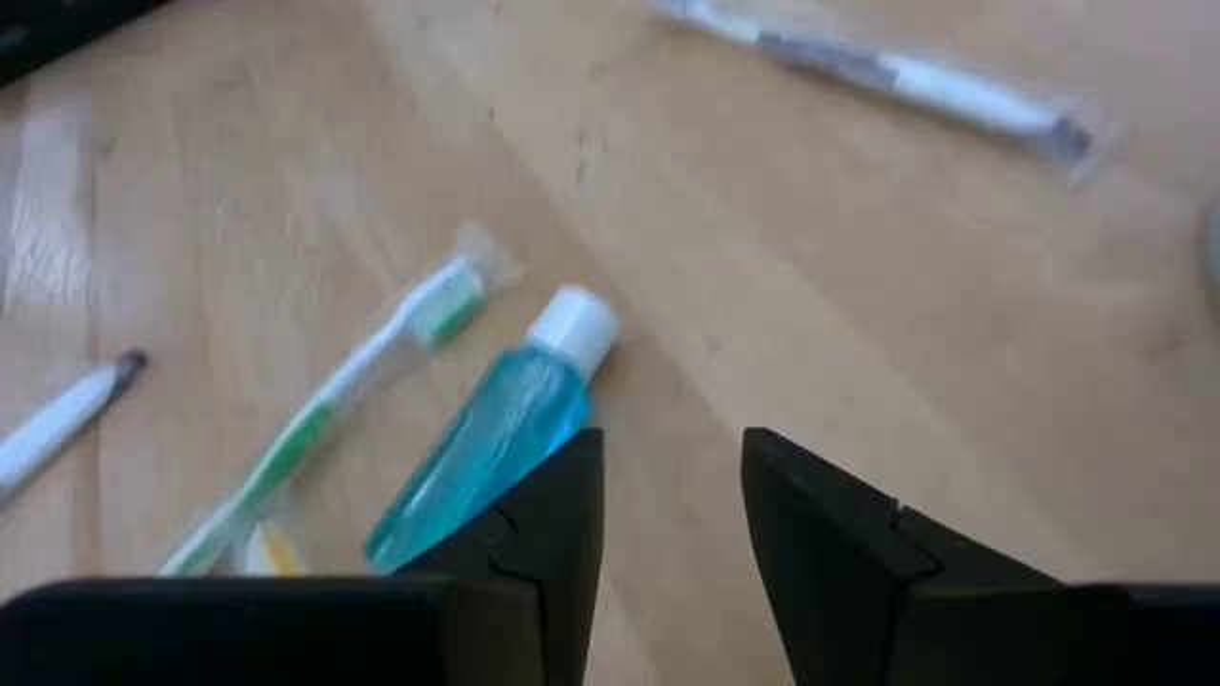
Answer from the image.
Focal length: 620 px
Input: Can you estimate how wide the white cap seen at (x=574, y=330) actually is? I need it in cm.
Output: 2.2 centimetres
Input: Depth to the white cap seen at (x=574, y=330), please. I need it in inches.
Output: 6.8 inches
